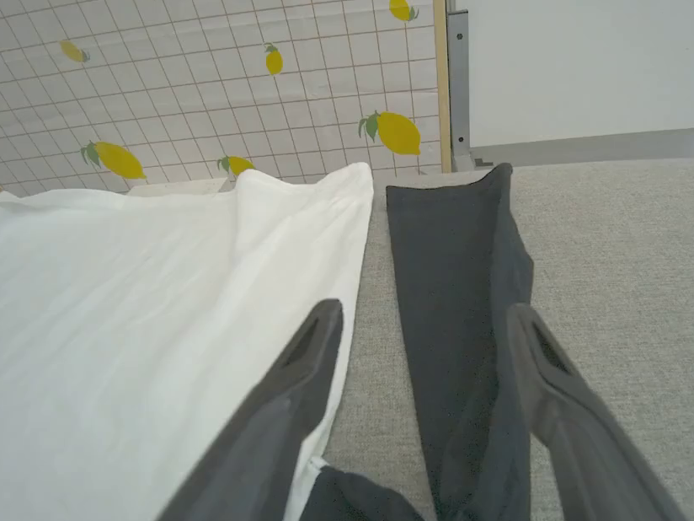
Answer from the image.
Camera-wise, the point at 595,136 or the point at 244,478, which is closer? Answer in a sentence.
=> From the camera's viewpoint, the closer of the point at 595,136 and the point at 244,478 is the point at 244,478.
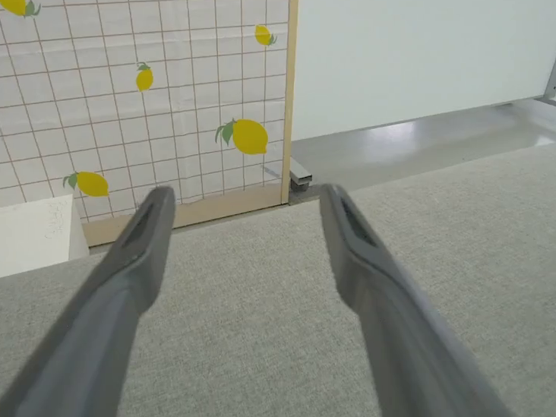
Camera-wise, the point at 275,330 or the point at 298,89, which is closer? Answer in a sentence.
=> From the camera's viewpoint, the closer of the point at 275,330 and the point at 298,89 is the point at 275,330.
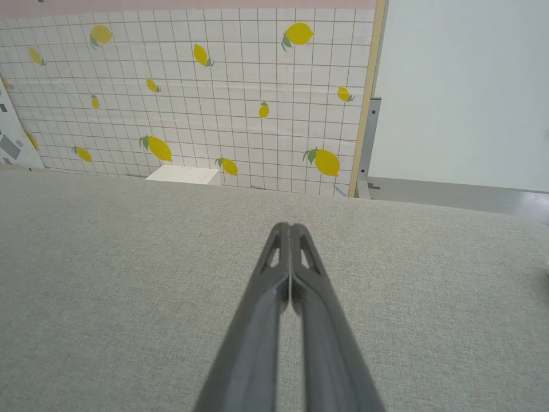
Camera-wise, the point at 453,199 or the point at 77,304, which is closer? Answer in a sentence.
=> From the camera's viewpoint, the closer of the point at 453,199 and the point at 77,304 is the point at 77,304.
